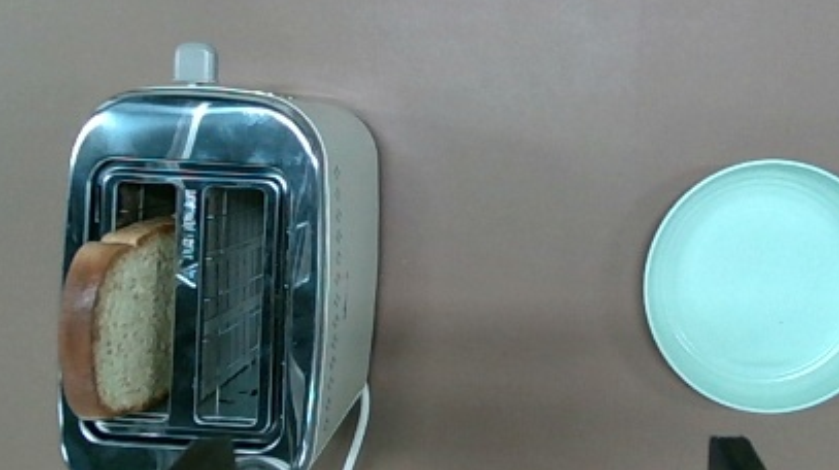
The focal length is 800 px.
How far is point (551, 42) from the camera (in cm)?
63.8
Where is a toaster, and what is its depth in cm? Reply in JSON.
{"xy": [260, 174], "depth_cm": 45.9}
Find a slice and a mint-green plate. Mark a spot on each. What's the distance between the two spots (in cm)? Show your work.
Slice: at (118, 295), depth ≈ 43.2 cm
Mint-green plate: at (774, 275), depth ≈ 63.5 cm
Gap in the image plane ≈ 42.0 cm
Depth gap = 63.5 - 43.2 = 20.3 cm
Straight-line distance = sqrt(gap in the image plane^2 + depth gap^2) = sqrt(42.0^2 + 20.3^2) = 46.6 cm
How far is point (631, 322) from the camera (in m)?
0.64
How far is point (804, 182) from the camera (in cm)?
62.9
